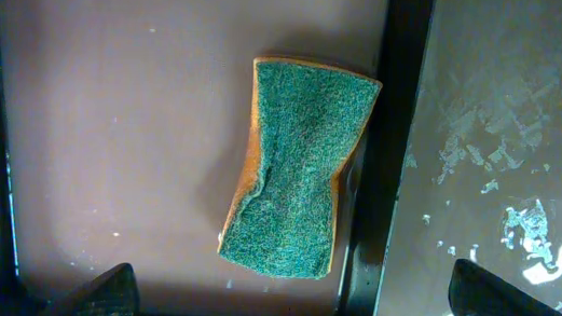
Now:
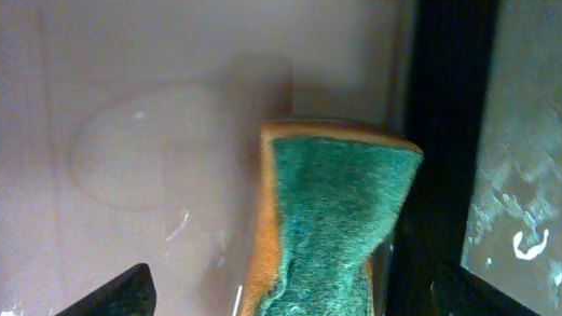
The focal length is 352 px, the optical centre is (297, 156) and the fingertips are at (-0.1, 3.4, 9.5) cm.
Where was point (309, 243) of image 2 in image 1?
[283, 152]
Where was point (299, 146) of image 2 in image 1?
[278, 68]
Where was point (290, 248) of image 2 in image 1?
[269, 156]
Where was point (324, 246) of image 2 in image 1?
[293, 153]
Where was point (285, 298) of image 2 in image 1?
[262, 197]
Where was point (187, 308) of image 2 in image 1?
[191, 203]
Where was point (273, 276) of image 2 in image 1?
[254, 178]
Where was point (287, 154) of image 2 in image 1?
[267, 74]
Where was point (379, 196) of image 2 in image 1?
[339, 115]
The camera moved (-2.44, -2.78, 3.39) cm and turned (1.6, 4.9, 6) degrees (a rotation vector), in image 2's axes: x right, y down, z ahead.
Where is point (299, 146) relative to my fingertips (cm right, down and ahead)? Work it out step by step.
In image 1: (278, 68)
Lens distortion: small
Without the rotation = (278, 68) rotated by (-1.6, -4.9, -6) degrees = (239, 82)
Parallax in y = 82 - 146 = -64 px
Pixels from centre = 82 - 156 = -74 px
Depth = (focal length * move down - pixels from centre * move ahead) / parallax = (352 * (-2.78) - (-74) * 3.39) / (-64) = (-978.56 - (-250.86)) / (-64) = -727.7 / (-64) = 11.4 cm
Right of the camera = (x - centre x) * depth / focal length = (299 - 297) * 11.4 / 352 = 0.1 cm
Down from the camera = (y - centre y) * depth / focal length = (146 - 156) * 11.4 / 352 = -0.3 cm
Offset = (right, down, depth) - fingertips = (0.1, -0.3, 11.4) - (-0.1, 3.4, 9.5) = (0.2, -3.7, 1.9) cm
Between the fingers? no
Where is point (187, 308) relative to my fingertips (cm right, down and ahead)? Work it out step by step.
In image 1: (191, 203)
Lens distortion: small
Without the rotation = (191, 203) rotated by (-1.6, -4.9, -6) degrees = (163, 227)
Parallax in y = 227 - 308 = -81 px
Pixels from centre = 227 - 156 = 71 px
Depth = (focal length * move down - pixels from centre * move ahead) / parallax = (352 * (-2.78) - 71 * 3.39) / (-81) = (-978.56 - 240.69) / (-81) = -1219.25 / (-81) = 15.1 cm
Right of the camera = (x - centre x) * depth / focal length = (187 - 297) * 15.1 / 352 = -4.7 cm
Down from the camera = (y - centre y) * depth / focal length = (308 - 156) * 15.1 / 352 = 6.5 cm
Offset = (right, down, depth) - fingertips = (-4.7, 6.5, 15.1) - (-0.1, 3.4, 9.5) = (-4.6, 3.1, 5.6) cm
Between the fingers? no
